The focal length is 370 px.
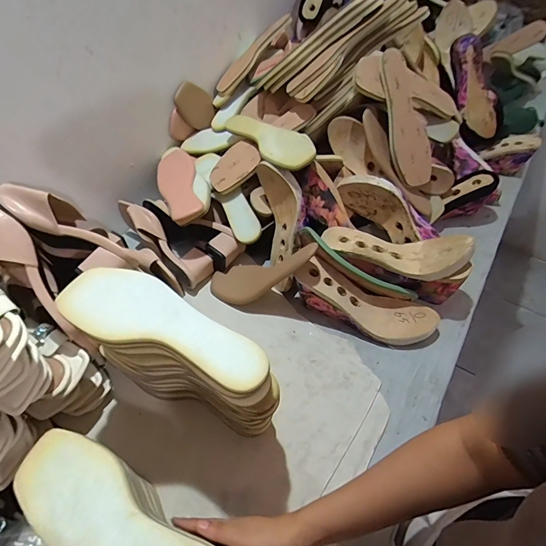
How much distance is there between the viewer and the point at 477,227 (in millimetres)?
761

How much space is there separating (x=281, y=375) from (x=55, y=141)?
1.734 feet

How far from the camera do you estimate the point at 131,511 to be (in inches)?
13.81

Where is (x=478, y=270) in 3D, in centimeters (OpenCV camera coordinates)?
(39.0, -0.4, 70.3)

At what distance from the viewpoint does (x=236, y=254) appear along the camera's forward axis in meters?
0.71

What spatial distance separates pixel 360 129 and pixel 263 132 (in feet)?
0.61

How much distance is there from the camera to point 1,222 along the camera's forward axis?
1.509 feet

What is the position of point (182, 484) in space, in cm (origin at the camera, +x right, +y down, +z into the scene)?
(-12.1, 28.4, 49.7)

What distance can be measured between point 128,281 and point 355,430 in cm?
37.1

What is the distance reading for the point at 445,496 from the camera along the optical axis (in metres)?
0.35

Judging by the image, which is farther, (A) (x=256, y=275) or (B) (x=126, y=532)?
(A) (x=256, y=275)

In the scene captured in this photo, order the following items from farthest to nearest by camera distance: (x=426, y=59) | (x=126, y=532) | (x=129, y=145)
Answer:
1. (x=426, y=59)
2. (x=129, y=145)
3. (x=126, y=532)

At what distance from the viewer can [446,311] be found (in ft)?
2.08

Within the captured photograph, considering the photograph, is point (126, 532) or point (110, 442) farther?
point (110, 442)

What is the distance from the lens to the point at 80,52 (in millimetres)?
580

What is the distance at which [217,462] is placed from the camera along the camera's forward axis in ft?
1.67

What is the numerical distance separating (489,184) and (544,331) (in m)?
0.92

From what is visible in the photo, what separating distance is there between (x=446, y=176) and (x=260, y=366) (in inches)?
23.21

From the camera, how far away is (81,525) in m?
0.34

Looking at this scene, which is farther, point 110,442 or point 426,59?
point 426,59

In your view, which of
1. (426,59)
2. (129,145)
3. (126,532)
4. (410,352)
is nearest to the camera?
(126,532)

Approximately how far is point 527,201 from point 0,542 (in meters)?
1.56

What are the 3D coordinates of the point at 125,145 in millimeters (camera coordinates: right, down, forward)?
(-289, -250, 723)
